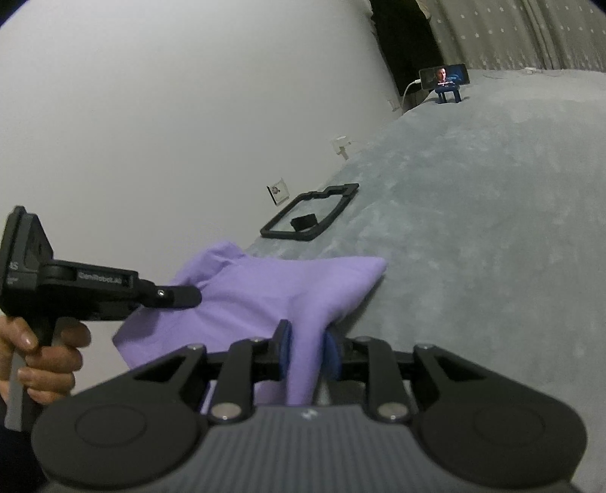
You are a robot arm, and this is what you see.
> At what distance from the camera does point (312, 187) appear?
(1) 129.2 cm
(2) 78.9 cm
(1) 129.2 cm
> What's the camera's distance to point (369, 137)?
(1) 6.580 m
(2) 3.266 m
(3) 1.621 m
(3) 1.621 m
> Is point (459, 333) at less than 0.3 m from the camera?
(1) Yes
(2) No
(1) Yes
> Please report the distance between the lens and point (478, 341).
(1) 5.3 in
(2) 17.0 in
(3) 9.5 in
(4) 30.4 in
(1) 5.3 in
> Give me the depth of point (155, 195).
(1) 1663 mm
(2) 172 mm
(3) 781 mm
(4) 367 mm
(3) 781 mm
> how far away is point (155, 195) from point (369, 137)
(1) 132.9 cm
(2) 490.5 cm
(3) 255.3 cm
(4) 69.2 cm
(1) 132.9 cm
